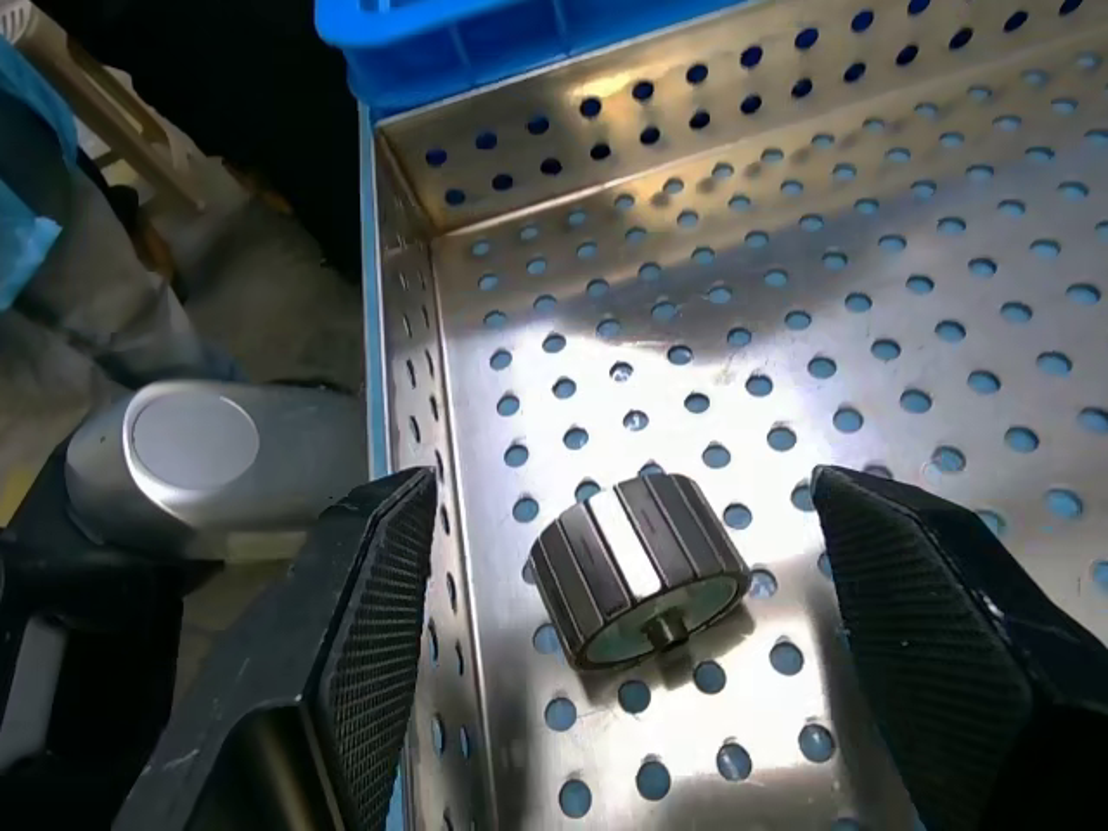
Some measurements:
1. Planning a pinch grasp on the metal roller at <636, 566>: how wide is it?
Just about 1.2 inches.
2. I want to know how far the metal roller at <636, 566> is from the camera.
I'd estimate 4.0 inches.
